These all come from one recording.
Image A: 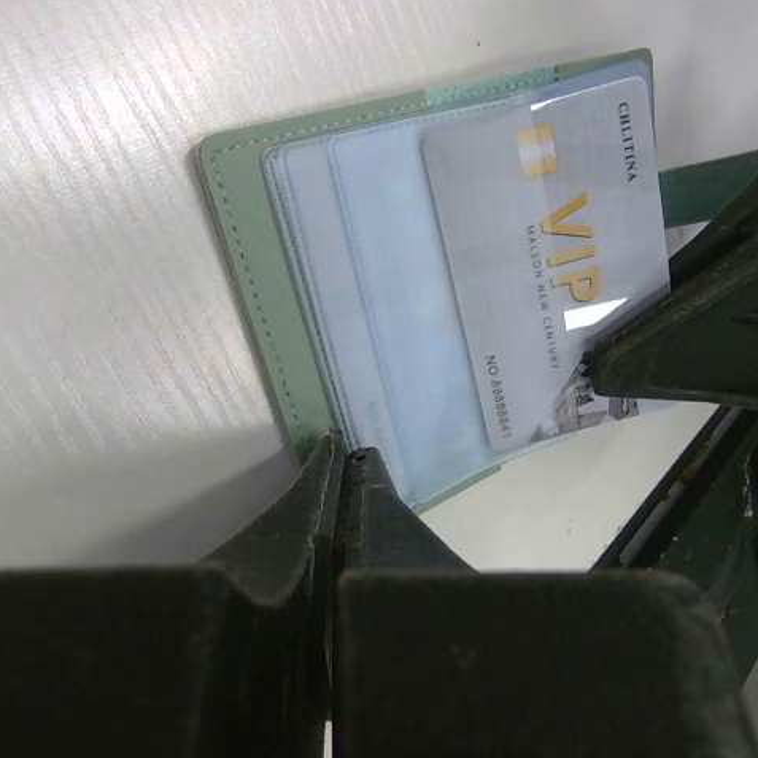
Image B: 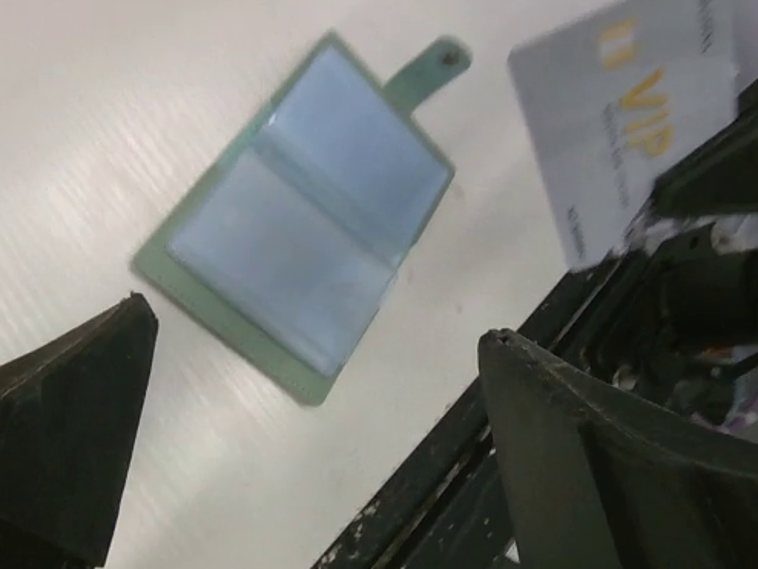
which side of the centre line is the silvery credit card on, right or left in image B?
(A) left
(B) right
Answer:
B
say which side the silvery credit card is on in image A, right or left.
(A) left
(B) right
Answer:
B
